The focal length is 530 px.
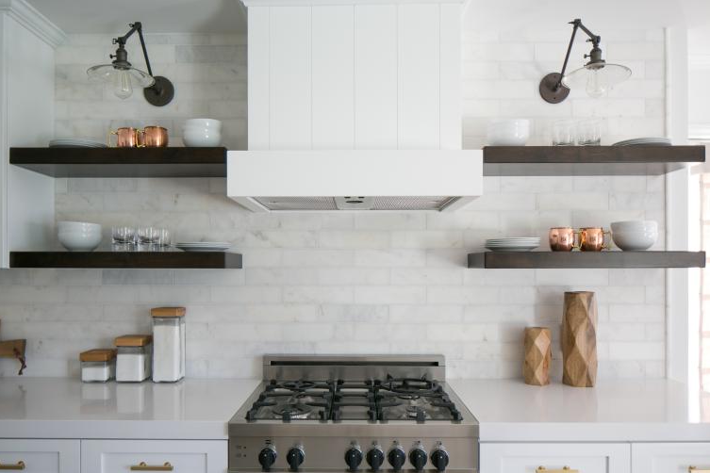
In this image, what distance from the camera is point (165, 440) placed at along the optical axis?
185cm

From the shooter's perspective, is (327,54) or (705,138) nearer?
(327,54)

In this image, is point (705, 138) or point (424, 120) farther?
point (705, 138)

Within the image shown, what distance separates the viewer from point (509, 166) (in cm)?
225

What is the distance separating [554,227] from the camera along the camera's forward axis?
2.43 m

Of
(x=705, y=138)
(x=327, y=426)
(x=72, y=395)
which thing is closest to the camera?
(x=327, y=426)

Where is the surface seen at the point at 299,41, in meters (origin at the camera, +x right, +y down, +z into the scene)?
(-0.22, -0.76, 2.06)

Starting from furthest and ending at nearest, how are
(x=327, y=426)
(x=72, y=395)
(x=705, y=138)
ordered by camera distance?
1. (x=705, y=138)
2. (x=72, y=395)
3. (x=327, y=426)

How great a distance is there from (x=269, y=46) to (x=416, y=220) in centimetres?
102

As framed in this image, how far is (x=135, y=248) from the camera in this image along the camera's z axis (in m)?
2.35

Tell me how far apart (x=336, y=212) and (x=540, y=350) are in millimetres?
1111

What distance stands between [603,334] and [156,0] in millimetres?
2488

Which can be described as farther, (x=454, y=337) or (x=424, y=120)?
(x=454, y=337)

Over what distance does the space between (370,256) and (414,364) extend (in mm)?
538

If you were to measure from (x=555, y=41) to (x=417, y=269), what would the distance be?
1266 millimetres

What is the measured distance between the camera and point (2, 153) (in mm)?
2199

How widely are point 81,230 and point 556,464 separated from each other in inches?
82.7

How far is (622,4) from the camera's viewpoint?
225 cm

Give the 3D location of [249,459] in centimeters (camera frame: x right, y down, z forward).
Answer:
(-36, 77, 183)

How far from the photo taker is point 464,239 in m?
2.51

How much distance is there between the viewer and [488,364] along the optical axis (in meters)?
2.50

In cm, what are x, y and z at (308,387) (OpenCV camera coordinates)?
(-20, 66, 233)

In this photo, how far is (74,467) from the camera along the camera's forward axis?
1858 millimetres
